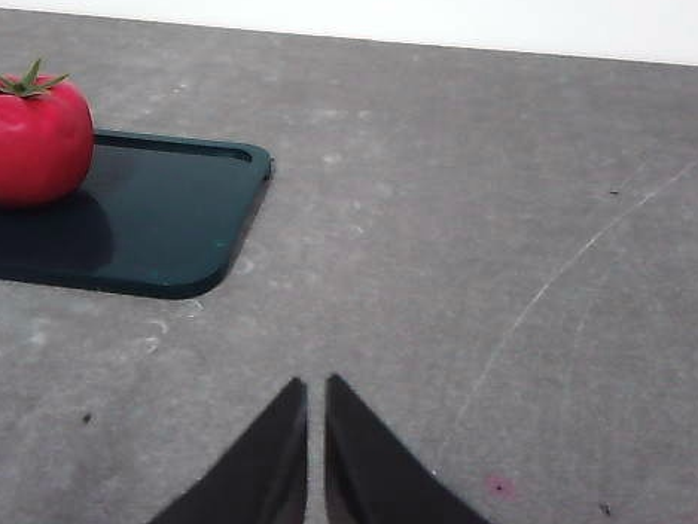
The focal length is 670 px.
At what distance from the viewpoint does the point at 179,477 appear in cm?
24.1

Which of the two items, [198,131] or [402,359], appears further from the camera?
[198,131]

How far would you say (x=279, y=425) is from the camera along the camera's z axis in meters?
0.10

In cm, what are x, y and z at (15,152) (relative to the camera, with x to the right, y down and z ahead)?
(-16.9, -5.6, 33.2)

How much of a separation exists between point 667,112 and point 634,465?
393 millimetres

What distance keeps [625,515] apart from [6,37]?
63.9 centimetres

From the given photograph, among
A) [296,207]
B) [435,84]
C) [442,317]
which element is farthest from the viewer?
[435,84]

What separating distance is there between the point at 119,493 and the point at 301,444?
0.514 feet

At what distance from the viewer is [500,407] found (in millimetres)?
281

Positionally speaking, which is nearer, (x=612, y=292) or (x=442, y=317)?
(x=442, y=317)

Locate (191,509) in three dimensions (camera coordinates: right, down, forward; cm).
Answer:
(-1.9, 2.9, 7.9)

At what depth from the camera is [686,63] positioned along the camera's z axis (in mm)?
674

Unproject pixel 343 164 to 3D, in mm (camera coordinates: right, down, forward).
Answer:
(-4, -66, 452)

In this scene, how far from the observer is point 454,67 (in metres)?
0.63

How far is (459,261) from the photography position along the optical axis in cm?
36.7

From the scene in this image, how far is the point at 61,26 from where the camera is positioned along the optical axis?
0.66m

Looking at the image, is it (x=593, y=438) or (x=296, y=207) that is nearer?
(x=593, y=438)

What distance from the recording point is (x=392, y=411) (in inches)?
10.79

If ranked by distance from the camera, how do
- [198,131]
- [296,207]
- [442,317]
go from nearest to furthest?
1. [442,317]
2. [296,207]
3. [198,131]

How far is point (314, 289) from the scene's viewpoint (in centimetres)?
33.7

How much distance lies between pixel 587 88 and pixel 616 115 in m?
0.06

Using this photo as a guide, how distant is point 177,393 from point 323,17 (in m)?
0.51

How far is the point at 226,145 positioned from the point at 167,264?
5.43 inches
